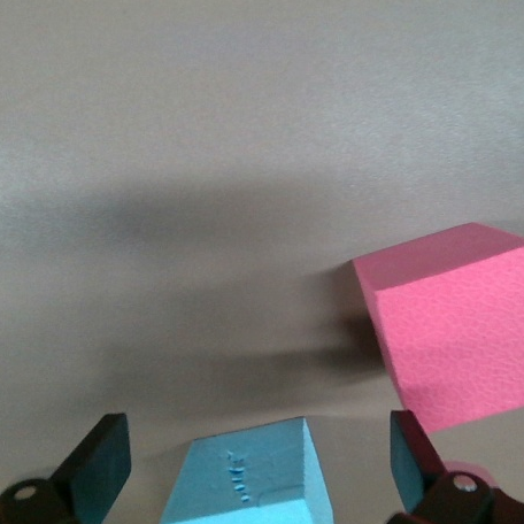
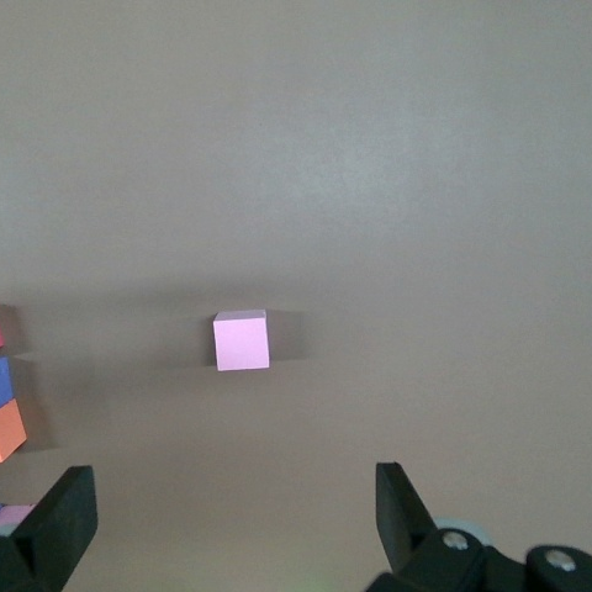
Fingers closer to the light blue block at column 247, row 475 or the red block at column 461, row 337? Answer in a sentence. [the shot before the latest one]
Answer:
The light blue block is the closer one.
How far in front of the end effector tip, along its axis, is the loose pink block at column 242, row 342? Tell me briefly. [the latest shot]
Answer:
Approx. 383 millimetres.
